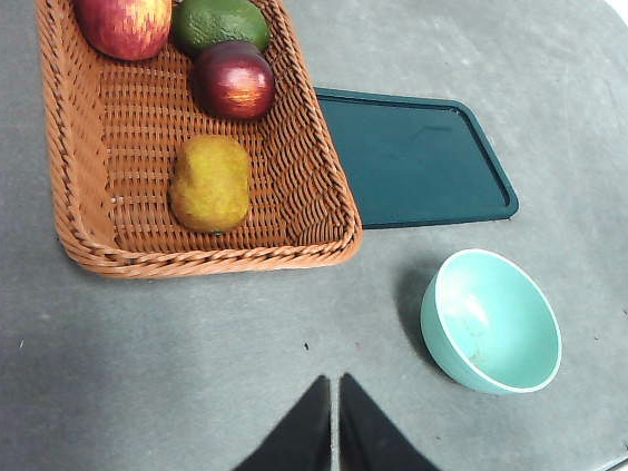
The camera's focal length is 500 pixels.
Planning a pinch grasp: is the yellowish fruit narrower than the 1 inch finger gap? True or false? -> false
What gripper opening do I need for the dark red fruit at x=235, y=81? -> 2.6 inches
Measure the straight-line distance from the plate at x=416, y=156 to the yellowish fruit at x=211, y=184. -> 10.6 inches
How far is the green fruit at x=222, y=20 to the dark red fruit at x=235, y=81? -> 2.6 inches
Estimate the real-world distance between the mint-green bowl at x=491, y=321 and the red-and-yellow apple at x=125, y=25. -> 15.0 inches
